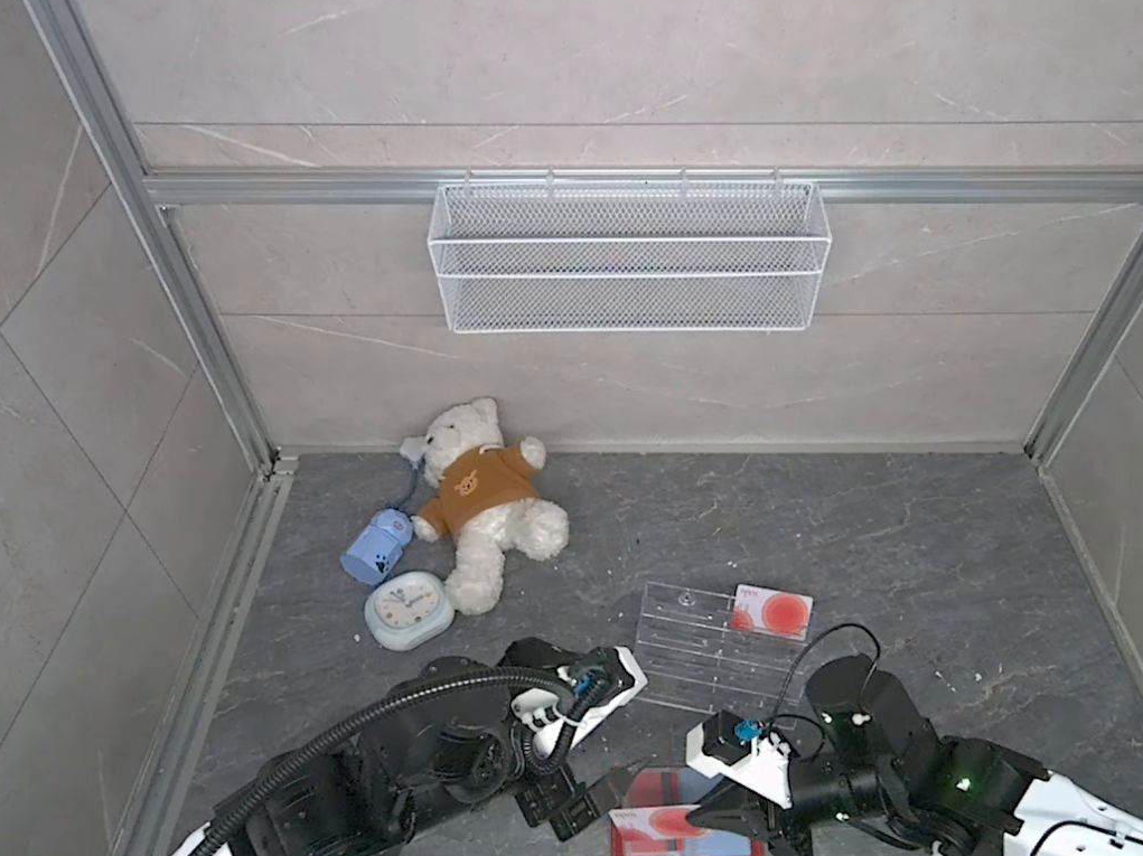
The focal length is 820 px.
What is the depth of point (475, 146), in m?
0.916
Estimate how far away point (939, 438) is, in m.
1.263
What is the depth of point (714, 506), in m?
1.171
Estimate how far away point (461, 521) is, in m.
1.066
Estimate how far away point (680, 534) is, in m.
1.136
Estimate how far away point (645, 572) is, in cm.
109.2
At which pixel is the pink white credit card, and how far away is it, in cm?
(755, 609), 94.1 cm
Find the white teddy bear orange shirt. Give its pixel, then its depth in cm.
(481, 502), 106.1 cm
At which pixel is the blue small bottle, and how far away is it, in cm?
(373, 555), 104.6 cm
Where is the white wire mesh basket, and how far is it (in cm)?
(560, 266), 90.2 cm
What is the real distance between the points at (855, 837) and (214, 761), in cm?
71.7
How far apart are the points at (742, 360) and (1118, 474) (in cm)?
53.2
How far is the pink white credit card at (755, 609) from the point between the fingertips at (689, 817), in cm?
28.7
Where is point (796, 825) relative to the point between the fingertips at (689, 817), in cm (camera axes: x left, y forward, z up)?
-8.1, -6.3, 1.6
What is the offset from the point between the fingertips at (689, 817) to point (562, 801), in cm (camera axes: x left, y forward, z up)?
10.1, -16.5, 7.0
